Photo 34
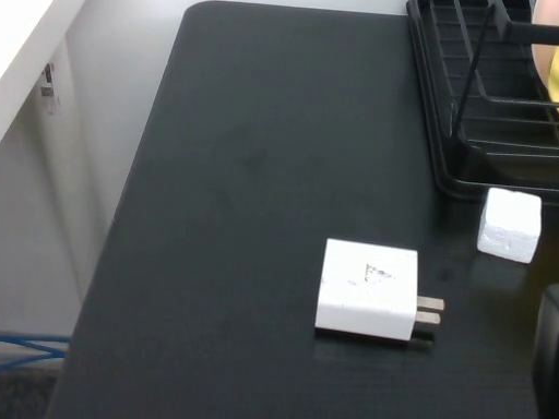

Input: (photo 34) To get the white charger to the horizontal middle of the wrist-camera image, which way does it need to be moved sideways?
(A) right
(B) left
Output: (B) left
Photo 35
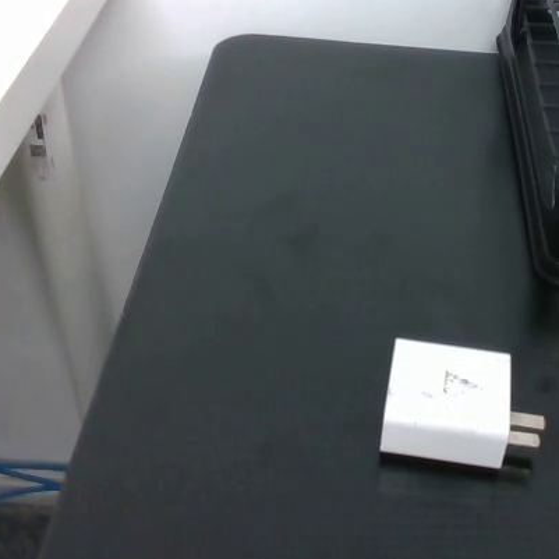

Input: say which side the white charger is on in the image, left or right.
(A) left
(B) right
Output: (B) right
